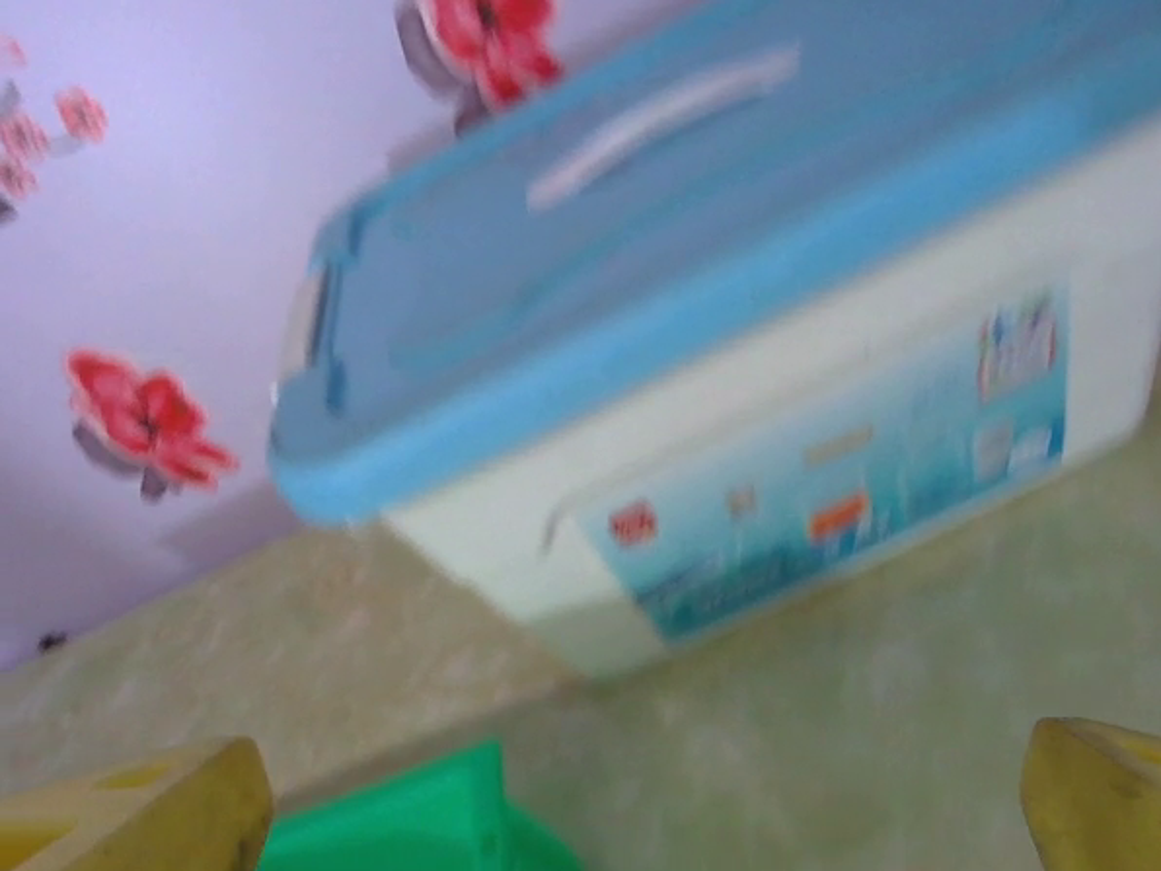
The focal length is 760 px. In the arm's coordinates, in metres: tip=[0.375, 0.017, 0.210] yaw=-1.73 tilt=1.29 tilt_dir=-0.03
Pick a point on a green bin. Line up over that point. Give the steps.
Green bin: pixel (425, 852)
Going straight down, the gripper lands: below the image
Offset right in the image ≈ -0.159 m
Offset up in the image ≈ 0.070 m
Image right, in the arm's axes = (cos(yaw), sin(yaw)) = (cos(-1.73), sin(-1.73)) = (-0.159, -0.987)
Image up, in the arm's axes = (-sin(yaw), cos(yaw)) = (0.987, -0.159)
Move = offset right × image right + offset up × image up = -0.159 × (-0.159, -0.987) + 0.070 × (0.987, -0.159) = (0.094, 0.146) m
New position = tip + move = (0.375, 0.017) + (0.094, 0.146) = (0.469, 0.163) m
Length of the move = √(0.094² + 0.146²) = 0.174 m
Lined up to begin with (within 0.02 m)? 0.174 ≥ 0.02, so no
